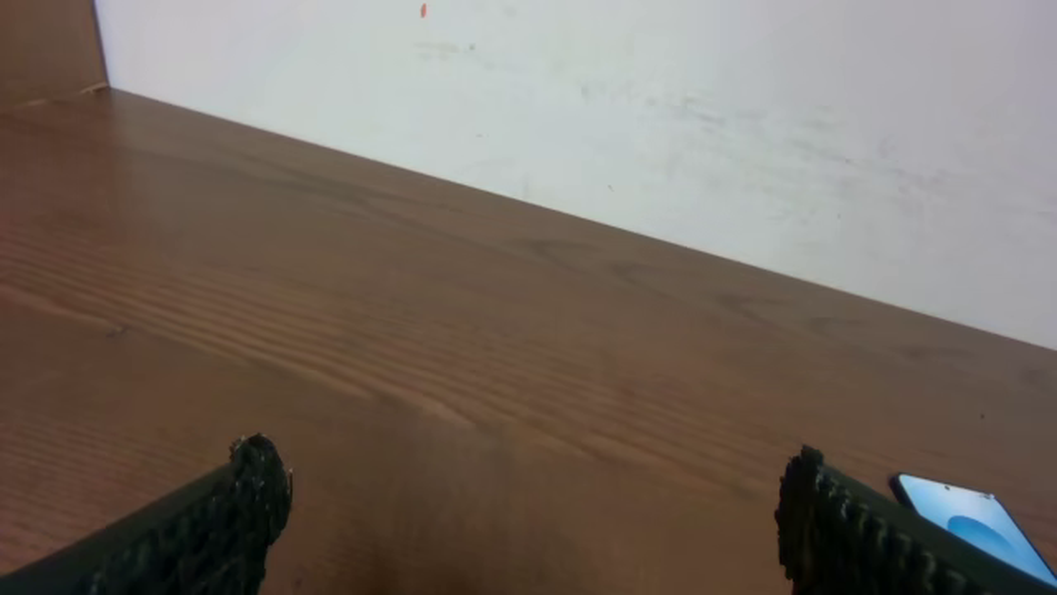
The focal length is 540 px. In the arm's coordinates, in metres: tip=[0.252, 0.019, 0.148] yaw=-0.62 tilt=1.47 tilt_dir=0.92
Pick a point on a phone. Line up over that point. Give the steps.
Phone: at (975, 516)
Where the gripper would land: below the image
Gap right in the image ≈ 0.337 m
Gap up in the image ≈ 0.155 m
Image right, in the arm's axes = (cos(yaw), sin(yaw)) = (cos(-0.62), sin(-0.62)) = (0.814, -0.581)
Image up, in the arm's axes = (-sin(yaw), cos(yaw)) = (0.581, 0.814)
Move = gap right × image right + gap up × image up = 0.337 × (0.814, -0.581) + 0.155 × (0.581, 0.814) = (0.364, -0.070) m
Target = tip + move = (0.252, 0.019) + (0.364, -0.070) = (0.616, -0.051) m
Length of the move = √(0.364² + (-0.070)²) = 0.371 m
Lined up already (within 0.02 m)? 0.371 ≥ 0.02, so no
